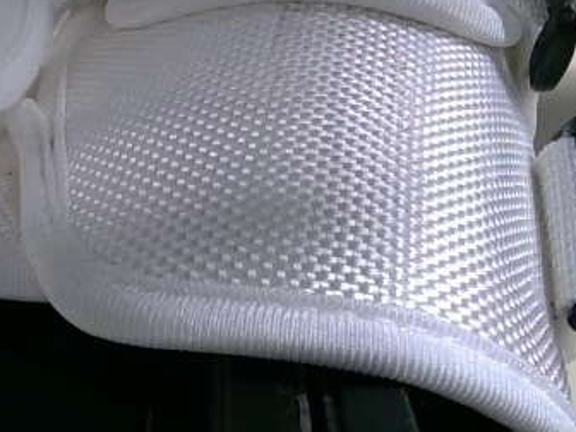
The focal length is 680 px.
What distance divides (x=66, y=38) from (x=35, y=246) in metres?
0.044

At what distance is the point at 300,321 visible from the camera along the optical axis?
6.3 centimetres

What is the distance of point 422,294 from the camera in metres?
0.068

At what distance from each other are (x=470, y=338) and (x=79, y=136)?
0.174 ft

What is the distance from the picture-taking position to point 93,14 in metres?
0.107

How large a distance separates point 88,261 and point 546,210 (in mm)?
67

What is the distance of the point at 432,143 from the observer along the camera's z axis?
0.269 ft

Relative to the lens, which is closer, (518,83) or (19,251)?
(19,251)

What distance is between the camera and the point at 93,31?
10.3 centimetres

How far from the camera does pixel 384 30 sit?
3.68 inches

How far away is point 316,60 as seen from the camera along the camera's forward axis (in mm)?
86

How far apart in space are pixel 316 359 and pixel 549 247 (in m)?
0.050

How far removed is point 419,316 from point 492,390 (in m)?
0.011

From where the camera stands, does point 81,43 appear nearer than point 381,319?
No

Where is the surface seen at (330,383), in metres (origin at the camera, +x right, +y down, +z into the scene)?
(0.004, 0.016, 0.063)

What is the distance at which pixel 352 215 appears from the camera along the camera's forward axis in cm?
7.0

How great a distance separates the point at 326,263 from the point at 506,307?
23 millimetres

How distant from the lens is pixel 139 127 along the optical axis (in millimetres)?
82

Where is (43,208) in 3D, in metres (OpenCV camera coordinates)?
(-0.029, -0.001, 0.078)

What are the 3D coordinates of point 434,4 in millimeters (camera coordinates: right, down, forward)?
(20, -29, 93)

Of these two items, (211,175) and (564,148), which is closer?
(211,175)
